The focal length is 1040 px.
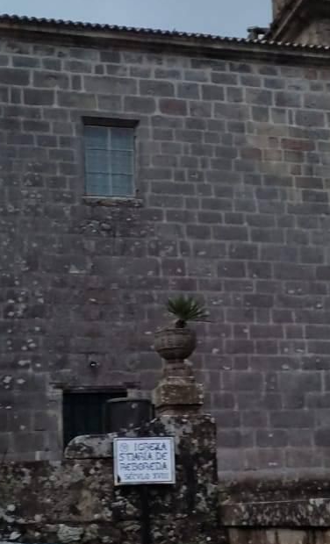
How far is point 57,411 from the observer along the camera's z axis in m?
12.9

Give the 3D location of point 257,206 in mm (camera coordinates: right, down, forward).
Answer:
(1283, -902, 14376)

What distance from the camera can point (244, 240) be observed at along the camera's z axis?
1423 centimetres

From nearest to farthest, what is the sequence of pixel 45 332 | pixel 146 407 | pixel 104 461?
pixel 104 461 → pixel 146 407 → pixel 45 332

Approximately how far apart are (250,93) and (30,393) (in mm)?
5248

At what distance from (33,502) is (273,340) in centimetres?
759

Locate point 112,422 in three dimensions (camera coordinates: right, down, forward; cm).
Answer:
(-43, 125, 863)

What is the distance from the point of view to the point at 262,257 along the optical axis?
14.2 metres

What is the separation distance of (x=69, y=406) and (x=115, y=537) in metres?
6.19

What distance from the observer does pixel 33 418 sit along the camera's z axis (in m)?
12.8

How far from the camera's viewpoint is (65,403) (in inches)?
514

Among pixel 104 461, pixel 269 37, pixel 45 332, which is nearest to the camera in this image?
pixel 104 461

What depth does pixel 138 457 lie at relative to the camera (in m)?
7.03

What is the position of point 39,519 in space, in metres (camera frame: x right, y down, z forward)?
(-0.83, 1.63, 6.80)

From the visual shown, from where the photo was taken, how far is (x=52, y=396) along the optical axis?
12933 mm

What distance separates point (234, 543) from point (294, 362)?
7.13m

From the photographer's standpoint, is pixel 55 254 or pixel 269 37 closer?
pixel 55 254

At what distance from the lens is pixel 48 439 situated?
1280 centimetres

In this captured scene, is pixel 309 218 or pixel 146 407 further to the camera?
pixel 309 218

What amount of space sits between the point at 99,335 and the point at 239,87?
4089mm

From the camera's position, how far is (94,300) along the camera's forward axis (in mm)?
13422

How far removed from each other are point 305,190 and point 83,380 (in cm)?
422

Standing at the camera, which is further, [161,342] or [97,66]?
[97,66]
